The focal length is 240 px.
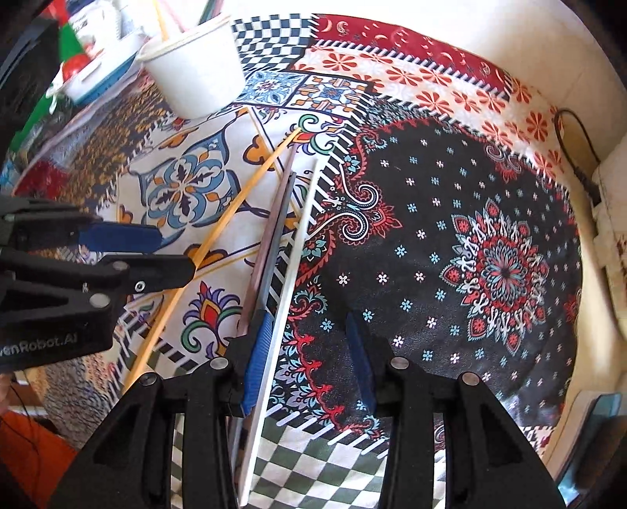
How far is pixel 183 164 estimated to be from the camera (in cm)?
17.2

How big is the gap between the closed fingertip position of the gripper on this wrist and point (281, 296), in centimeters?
2.2

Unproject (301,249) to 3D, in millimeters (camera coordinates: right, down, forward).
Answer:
(-3, -5, 140)

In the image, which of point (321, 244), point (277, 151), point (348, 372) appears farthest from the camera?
point (277, 151)

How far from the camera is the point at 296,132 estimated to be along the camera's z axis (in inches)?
6.55

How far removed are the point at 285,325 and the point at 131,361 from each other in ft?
0.386

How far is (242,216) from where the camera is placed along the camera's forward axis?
0.150m

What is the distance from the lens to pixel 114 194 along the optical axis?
0.173 m

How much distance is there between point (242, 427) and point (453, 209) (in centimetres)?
18.8

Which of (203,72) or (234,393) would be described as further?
(203,72)

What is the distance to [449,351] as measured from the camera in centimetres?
11.4

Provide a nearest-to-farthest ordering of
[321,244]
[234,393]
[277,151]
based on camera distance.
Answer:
[234,393] → [321,244] → [277,151]

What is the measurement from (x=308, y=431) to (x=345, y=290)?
0.272 feet

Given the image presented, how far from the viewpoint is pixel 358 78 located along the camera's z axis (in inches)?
7.60

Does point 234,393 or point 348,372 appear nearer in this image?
point 234,393

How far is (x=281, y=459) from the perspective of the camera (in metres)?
0.102

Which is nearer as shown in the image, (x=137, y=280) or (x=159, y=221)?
(x=137, y=280)

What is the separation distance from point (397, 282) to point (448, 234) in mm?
49

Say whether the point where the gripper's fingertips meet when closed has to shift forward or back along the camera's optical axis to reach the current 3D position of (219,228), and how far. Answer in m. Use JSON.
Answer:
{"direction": "forward", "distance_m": 0.019}

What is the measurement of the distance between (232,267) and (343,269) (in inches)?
2.57

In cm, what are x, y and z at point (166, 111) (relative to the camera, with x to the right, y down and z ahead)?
(-16.2, -17.1, 20.8)

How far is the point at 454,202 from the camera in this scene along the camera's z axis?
14.1 centimetres

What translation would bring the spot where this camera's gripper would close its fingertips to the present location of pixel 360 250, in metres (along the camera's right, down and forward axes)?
(0.030, -0.041, 0.008)

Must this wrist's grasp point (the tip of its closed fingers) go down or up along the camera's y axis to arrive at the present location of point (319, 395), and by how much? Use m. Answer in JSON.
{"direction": "down", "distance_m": 0.036}

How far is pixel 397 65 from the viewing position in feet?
0.647

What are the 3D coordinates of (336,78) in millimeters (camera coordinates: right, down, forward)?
(31, -184, 195)

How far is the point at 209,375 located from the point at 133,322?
110 mm
